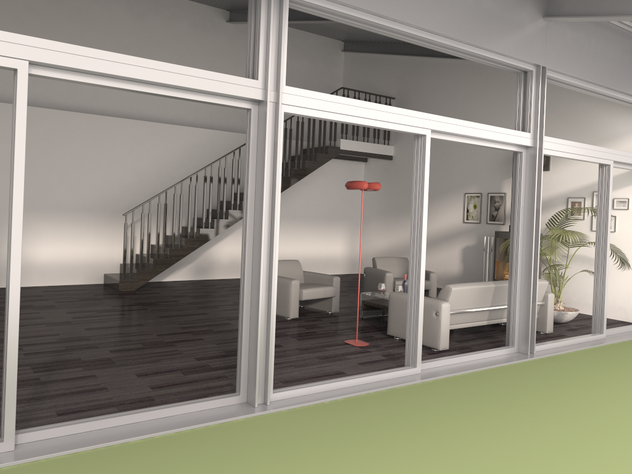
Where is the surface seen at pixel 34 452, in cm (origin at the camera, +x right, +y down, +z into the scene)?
(-158, 133, 307)

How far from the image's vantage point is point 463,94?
1075 cm

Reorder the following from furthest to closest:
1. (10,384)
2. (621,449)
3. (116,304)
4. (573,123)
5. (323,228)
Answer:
(323,228)
(573,123)
(116,304)
(621,449)
(10,384)

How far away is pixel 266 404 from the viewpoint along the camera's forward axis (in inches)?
156

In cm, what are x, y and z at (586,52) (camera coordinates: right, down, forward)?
(307, -186, 622)

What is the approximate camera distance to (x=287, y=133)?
13114 millimetres

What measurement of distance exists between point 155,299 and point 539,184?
5.74m

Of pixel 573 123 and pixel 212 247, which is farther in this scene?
pixel 212 247

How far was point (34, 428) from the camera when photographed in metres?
3.26

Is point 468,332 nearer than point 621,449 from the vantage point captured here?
No

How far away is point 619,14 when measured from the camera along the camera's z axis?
5.15 metres

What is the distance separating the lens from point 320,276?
25.9 feet

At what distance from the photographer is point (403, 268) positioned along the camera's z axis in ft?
30.7

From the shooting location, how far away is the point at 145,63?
3.44 meters

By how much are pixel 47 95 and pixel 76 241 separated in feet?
9.33

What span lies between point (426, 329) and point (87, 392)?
11.2ft

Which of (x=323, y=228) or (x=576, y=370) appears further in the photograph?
(x=323, y=228)

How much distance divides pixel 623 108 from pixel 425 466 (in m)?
7.16

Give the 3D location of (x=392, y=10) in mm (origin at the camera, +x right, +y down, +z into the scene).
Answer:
(632, -1700, 4534)

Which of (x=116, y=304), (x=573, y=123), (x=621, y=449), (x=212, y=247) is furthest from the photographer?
(x=212, y=247)

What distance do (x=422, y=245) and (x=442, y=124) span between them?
3.69 ft

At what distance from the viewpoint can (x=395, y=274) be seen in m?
9.27

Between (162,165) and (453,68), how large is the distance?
19.8ft
